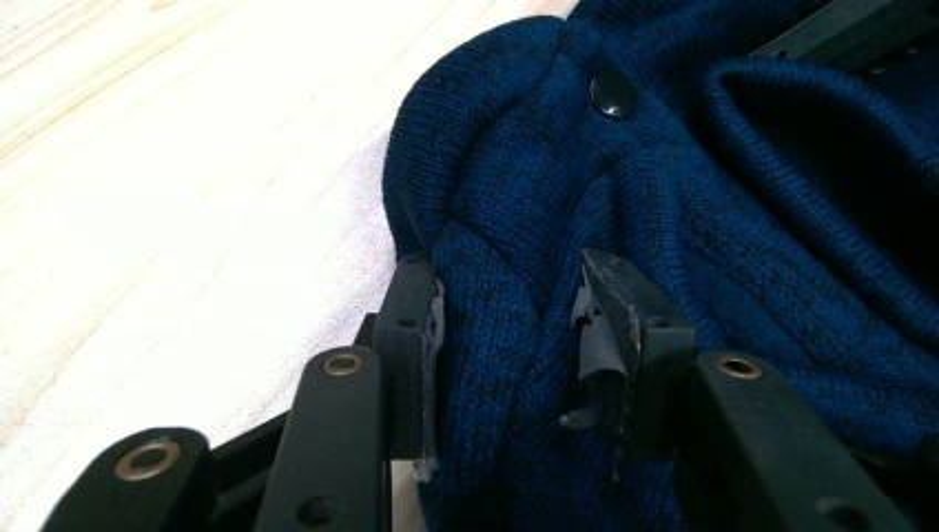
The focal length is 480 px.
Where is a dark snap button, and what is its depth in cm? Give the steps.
Pixel: (607, 94)
Edges: (594, 76), (632, 114)
Apparent size = sqrt((632 - 594)**2 + (114 - 76)**2) = 54 px
Real size ~ 1.2 cm
Depth = focal length * real size / apparent size = 480 * 1.2 / 54 = 10.7 cm
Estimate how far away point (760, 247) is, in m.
0.095
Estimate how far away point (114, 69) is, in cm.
13.5
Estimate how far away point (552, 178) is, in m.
0.092
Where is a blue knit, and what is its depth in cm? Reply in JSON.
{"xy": [712, 222], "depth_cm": 9.4}
